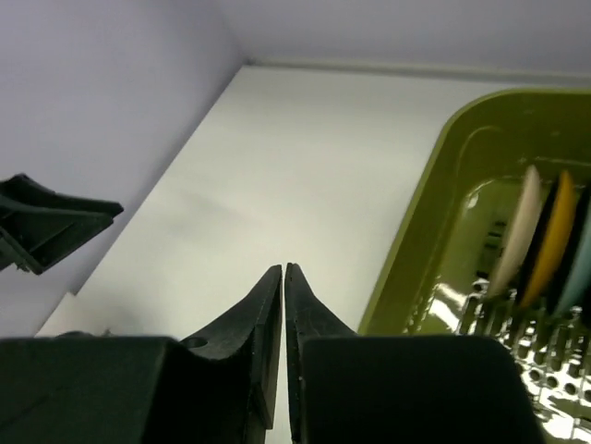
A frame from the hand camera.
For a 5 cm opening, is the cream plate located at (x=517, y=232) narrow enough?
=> yes
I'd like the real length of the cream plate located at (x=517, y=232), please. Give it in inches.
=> 4.7 in
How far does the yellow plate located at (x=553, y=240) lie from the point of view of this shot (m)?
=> 0.316 m
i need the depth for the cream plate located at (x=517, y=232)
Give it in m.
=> 0.329 m
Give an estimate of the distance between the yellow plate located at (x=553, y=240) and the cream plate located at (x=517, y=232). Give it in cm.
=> 2.8 cm
